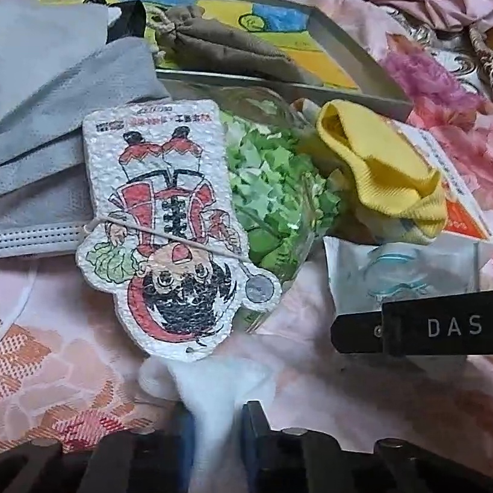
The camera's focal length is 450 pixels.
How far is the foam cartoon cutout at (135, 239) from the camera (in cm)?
16.6
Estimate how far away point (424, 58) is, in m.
0.425
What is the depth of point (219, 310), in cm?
17.0
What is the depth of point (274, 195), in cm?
22.1
